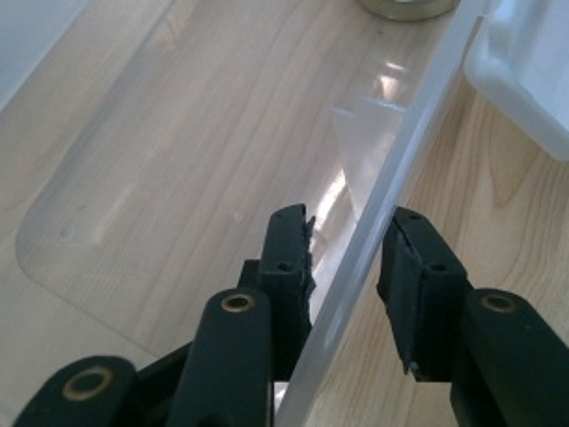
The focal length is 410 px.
What depth would a depth sensor at the camera report for the spot at pixel x=83, y=263? (Unit: centimeters)
20.6cm

For this image, is the spot at pixel x=538, y=230 less than 20cm away from the camera? Return a boolean.
true

distance camera the spot at pixel x=295, y=304
(Unit: centimeters)
7.8cm

